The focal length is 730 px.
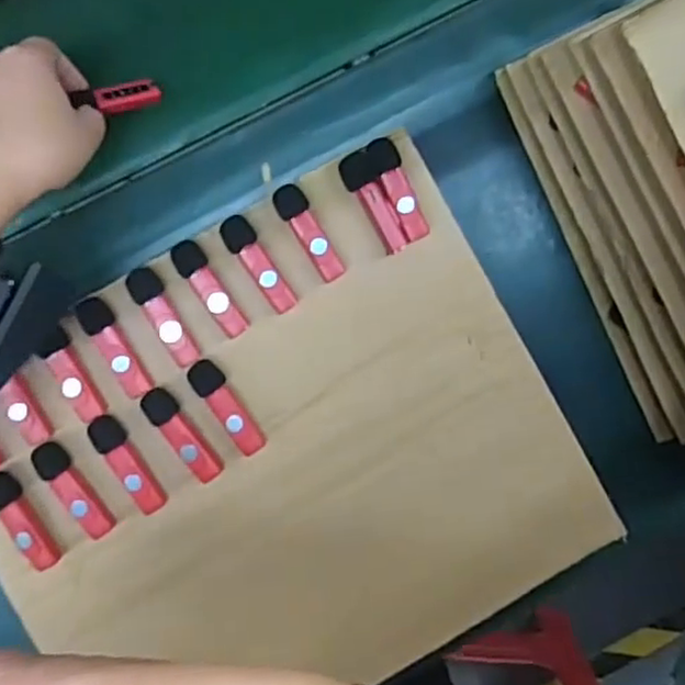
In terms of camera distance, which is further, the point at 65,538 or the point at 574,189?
the point at 574,189

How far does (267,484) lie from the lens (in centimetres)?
46.4

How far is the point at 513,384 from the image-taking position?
18.48 inches

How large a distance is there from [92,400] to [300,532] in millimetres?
151

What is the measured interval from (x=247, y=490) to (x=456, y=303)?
175 mm

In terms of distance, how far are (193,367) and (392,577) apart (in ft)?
0.594

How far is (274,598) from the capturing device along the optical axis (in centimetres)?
46.2

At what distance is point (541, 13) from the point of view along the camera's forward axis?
1.704 ft

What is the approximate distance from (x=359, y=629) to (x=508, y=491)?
0.125 metres

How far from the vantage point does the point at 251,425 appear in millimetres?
452

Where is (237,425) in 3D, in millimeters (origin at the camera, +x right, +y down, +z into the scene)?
(-63, 49, 447)

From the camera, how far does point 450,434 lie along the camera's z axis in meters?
0.475

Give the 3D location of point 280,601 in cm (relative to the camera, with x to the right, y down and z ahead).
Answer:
(-3.8, 15.6, 46.2)

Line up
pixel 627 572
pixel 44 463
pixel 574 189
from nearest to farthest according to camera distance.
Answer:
pixel 44 463, pixel 574 189, pixel 627 572

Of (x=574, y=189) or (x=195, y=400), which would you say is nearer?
(x=195, y=400)

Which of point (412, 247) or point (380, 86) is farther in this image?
point (380, 86)

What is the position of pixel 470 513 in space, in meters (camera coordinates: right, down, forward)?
(0.081, 0.107, 0.478)

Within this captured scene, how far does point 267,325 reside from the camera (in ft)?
1.494

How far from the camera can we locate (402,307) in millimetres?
468

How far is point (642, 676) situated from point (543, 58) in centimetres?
116.7

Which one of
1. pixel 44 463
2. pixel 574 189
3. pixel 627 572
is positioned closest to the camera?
pixel 44 463

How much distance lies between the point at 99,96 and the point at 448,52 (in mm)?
248

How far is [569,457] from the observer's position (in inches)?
18.71
